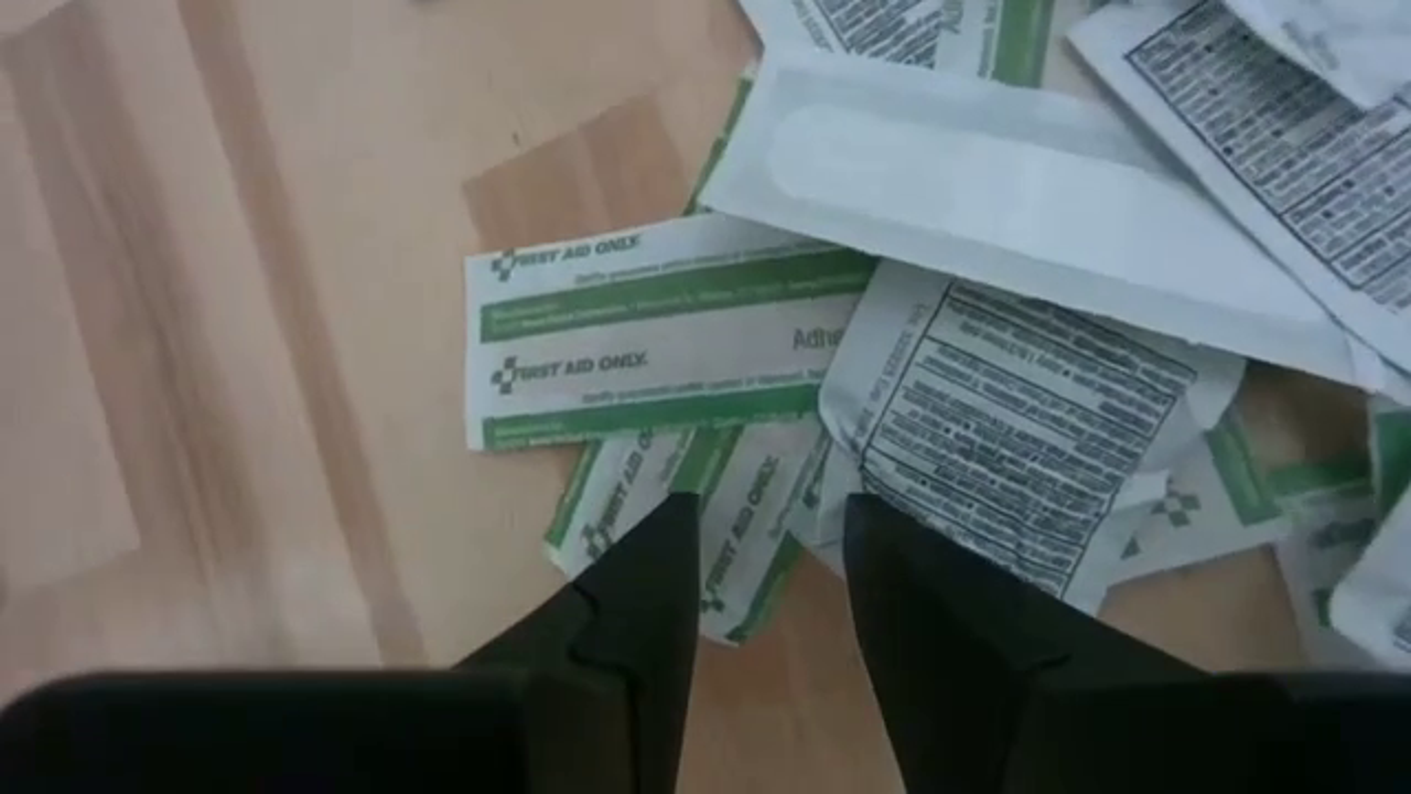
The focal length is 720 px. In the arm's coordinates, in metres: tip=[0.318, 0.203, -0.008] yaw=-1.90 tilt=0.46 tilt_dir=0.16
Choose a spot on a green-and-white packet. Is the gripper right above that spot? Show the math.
Green-and-white packet: at (752, 464)
Where the gripper would land: (775, 520)
Offset right in the picture ≈ -0.004 m
Offset up in the picture ≈ 0.008 m
Picture right, in the arm's axes = (cos(yaw), sin(yaw)) = (cos(-1.90), sin(-1.90)) = (-0.323, -0.946)
Picture up, in the arm's axes = (-sin(yaw), cos(yaw)) = (0.946, -0.323)
Move = offset right * picture right + offset up * picture up = -0.004 * (-0.323, -0.946) + 0.008 * (0.946, -0.323) = (0.009, 0.001) m
Target = tip + move = (0.318, 0.203) + (0.009, 0.001) = (0.327, 0.204) m
Distance to move = sqrt(0.009^2 + 0.001^2) = 0.009 m
Lined up (within 0.02 m)? 0.009 < 0.02, so yes
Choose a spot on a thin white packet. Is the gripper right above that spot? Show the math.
Thin white packet: at (1017, 411)
Where the gripper would land: (775, 520)
Offset right in the picture ≈ 0.034 m
Offset up in the picture ≈ 0.016 m
Picture right, in the arm's axes = (cos(yaw), sin(yaw)) = (cos(-1.90), sin(-1.90)) = (-0.323, -0.946)
Picture up, in the arm's axes = (-sin(yaw), cos(yaw)) = (0.946, -0.323)
Move = offset right * picture right + offset up * picture up = 0.034 * (-0.323, -0.946) + 0.016 * (0.946, -0.323) = (0.004, -0.037) m
Target = tip + move = (0.318, 0.203) + (0.004, -0.037) = (0.322, 0.166) m
Distance to move = sqrt(0.004^2 + (-0.037)^2) = 0.037 m
Lined up (within 0.02 m)? 0.037 >= 0.02, so no
